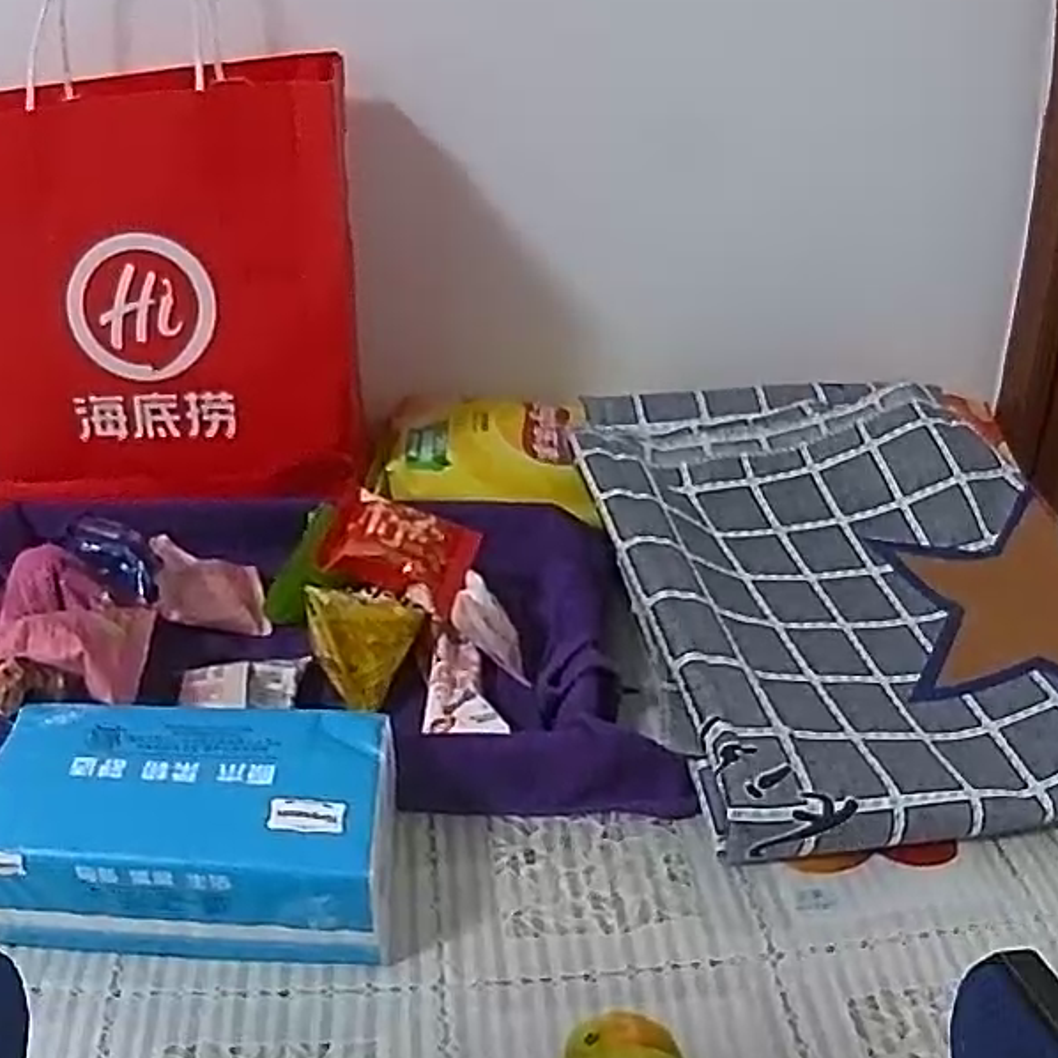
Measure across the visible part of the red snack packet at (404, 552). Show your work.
True size ≈ 6.9 cm
Opposite edges: (332, 523), (464, 577)
Size in the image = √((464 - 332)² + (577 - 523)²) = 143 px
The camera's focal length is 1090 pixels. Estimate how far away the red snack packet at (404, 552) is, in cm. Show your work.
Depth = focal length × true size / size in the image = 1090 × 6.9 / 143 = 52.6 cm
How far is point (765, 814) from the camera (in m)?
0.408
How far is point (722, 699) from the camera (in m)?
0.449
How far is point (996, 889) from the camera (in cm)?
41.5
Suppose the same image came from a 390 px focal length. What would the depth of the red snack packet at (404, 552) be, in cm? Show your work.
Depth = focal length × true size / size in the image = 390 × 6.9 / 143 = 18.8 cm
